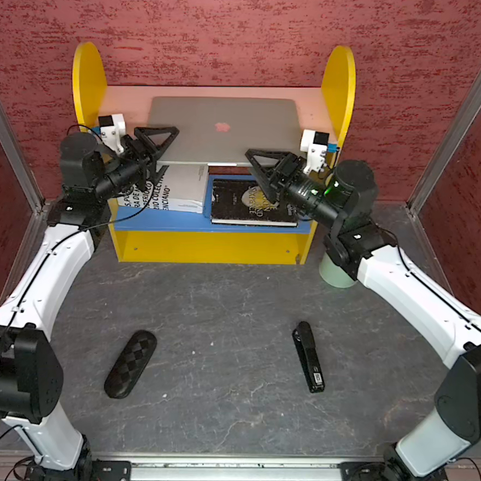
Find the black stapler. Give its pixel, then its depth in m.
(303, 334), 0.901 m
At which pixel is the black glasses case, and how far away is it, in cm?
(133, 360), 87.5 cm
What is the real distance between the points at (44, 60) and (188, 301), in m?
0.67
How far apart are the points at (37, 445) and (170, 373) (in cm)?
36.7
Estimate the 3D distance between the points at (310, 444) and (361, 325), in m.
0.31
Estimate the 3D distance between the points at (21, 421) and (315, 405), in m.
0.60
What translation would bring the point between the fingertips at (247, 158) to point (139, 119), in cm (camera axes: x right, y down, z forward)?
-21.2, -10.1, 9.7
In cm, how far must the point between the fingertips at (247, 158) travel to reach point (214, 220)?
28.3
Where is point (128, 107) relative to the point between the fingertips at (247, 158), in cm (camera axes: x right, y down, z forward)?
-24.2, -13.5, 12.7
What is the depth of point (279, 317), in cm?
98.5
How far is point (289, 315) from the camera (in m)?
0.99
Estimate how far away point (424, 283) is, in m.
0.53
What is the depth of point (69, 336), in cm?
95.5
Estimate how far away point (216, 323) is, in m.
0.98
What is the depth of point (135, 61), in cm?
92.3
